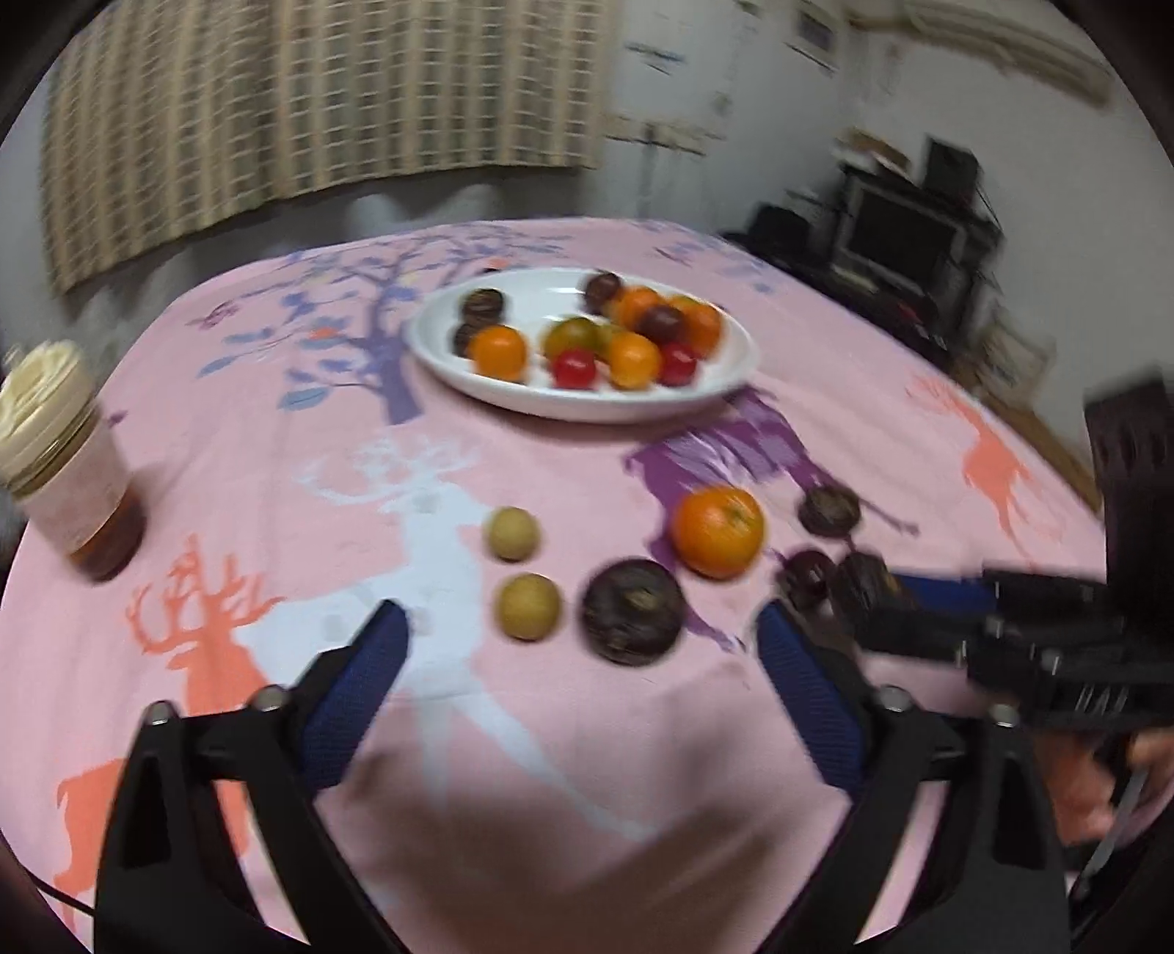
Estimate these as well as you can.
Query: the tan longan at (x=527, y=606), width
Result: 2.5 centimetres
Query: Which is the more faraway one, the tan longan at (x=527, y=606) or the screen at (x=903, y=235)?
Result: The screen
